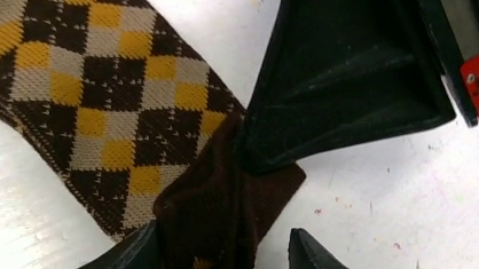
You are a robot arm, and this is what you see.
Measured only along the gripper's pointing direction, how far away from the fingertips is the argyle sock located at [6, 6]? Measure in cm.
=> 8.5 cm
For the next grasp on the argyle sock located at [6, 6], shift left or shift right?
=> left
